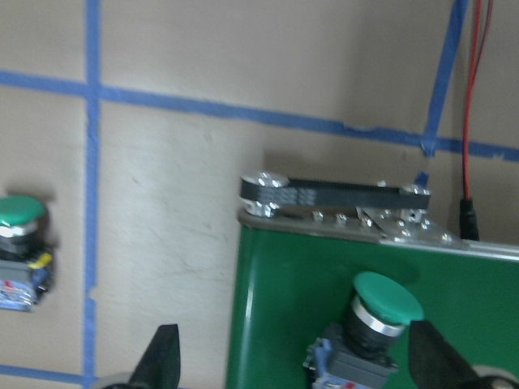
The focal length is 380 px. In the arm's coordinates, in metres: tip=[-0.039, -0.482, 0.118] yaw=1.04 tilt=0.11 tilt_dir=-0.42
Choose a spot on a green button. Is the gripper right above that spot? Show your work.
Green button: pixel (386, 299)
Spot straight below the gripper: (282, 274)
Gap right in the picture ~ 0.055 m
Gap up in the picture ~ -0.009 m
Picture right, in the arm's axes = (cos(yaw), sin(yaw)) = (cos(1.04), sin(1.04)) = (0.506, 0.862)
Picture up, in the arm's axes = (-sin(yaw), cos(yaw)) = (-0.862, 0.506)
Move = gap right * picture right + gap up * picture up = 0.055 * (0.506, 0.862) + (-0.009) * (-0.862, 0.506) = (0.036, 0.043) m
New position = tip + move = (-0.039, -0.482) + (0.036, 0.043) = (-0.003, -0.439) m
Distance to move = sqrt(0.036**2 + 0.043**2) = 0.056 m
Lined up (within 0.02 m)? 0.056 >= 0.02, so no
